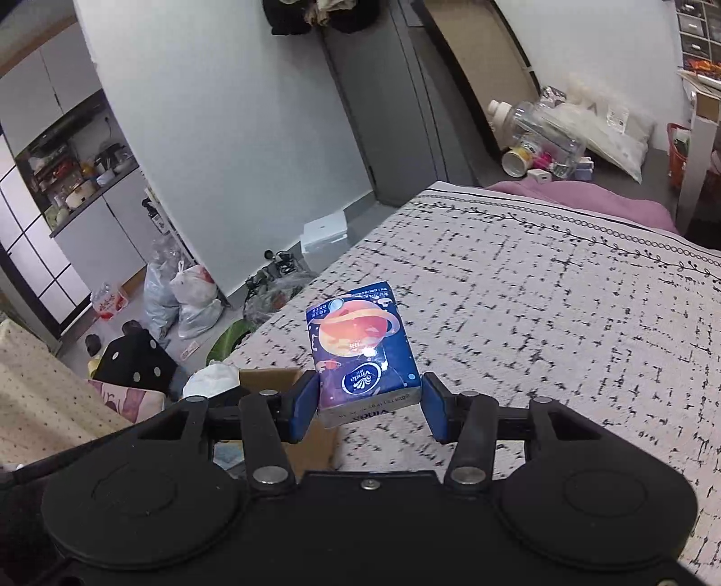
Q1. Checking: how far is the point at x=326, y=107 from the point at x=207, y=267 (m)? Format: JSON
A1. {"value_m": 0.88}

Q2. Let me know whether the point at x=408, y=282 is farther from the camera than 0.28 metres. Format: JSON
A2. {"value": true}

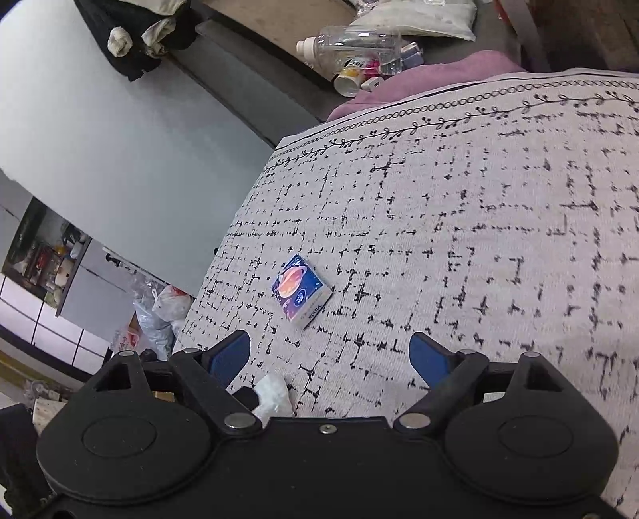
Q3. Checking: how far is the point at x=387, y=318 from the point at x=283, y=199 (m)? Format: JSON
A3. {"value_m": 0.27}

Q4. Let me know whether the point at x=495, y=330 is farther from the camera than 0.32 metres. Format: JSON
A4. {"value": false}

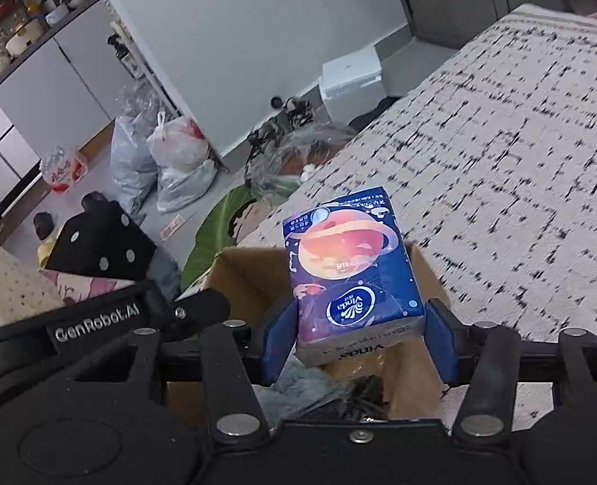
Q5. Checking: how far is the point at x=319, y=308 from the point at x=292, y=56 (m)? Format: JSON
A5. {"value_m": 1.32}

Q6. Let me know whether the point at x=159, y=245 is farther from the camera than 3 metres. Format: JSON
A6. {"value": false}

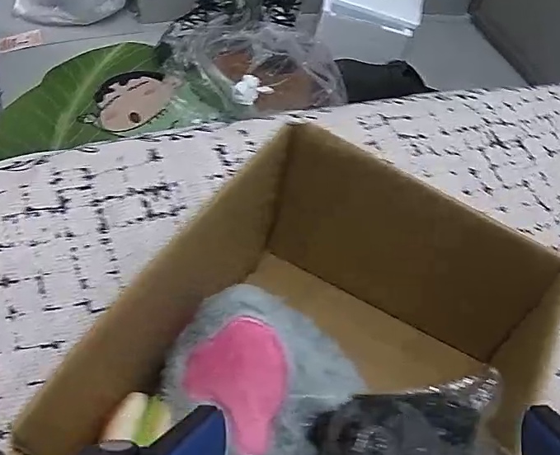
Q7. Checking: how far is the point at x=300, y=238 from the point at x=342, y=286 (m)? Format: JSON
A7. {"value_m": 0.04}

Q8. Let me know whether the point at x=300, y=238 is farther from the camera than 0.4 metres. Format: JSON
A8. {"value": false}

